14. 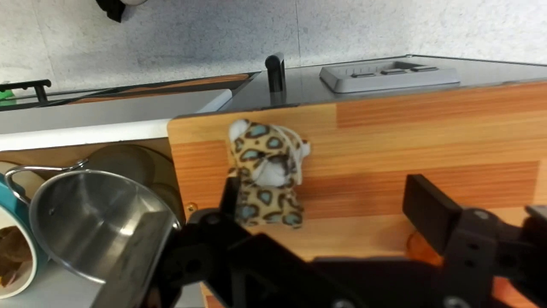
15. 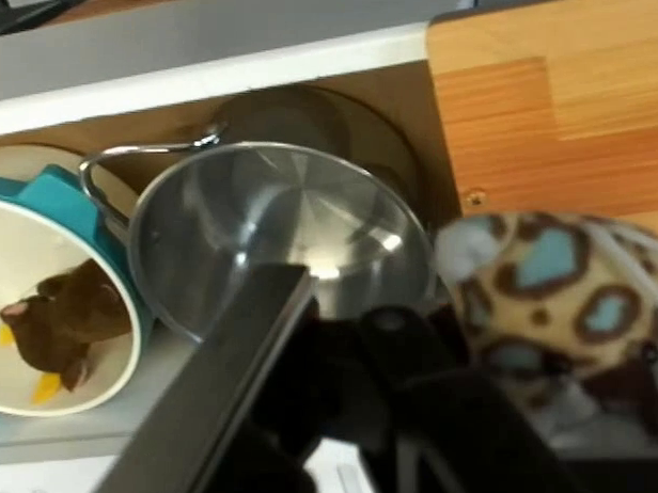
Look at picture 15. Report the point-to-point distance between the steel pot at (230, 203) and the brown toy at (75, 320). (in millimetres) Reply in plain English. About 103 millimeters, straight-line.
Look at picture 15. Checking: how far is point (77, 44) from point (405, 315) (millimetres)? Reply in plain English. About 336 millimeters apart.
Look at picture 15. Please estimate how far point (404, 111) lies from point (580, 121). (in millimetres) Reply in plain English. 74 millimeters
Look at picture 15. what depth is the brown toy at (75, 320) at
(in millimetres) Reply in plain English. The depth is 412 millimeters.
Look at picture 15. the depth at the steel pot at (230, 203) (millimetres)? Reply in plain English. That's 378 millimeters.
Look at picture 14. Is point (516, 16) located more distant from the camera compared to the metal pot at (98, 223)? yes
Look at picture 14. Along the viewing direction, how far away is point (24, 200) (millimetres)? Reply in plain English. Roughly 271 millimeters.
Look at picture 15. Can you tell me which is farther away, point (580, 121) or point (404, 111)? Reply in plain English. Looks like point (404, 111).
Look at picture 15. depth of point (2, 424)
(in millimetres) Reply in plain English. 425 millimeters or so.
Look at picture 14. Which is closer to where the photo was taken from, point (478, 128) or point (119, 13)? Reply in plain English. I'd say point (478, 128).
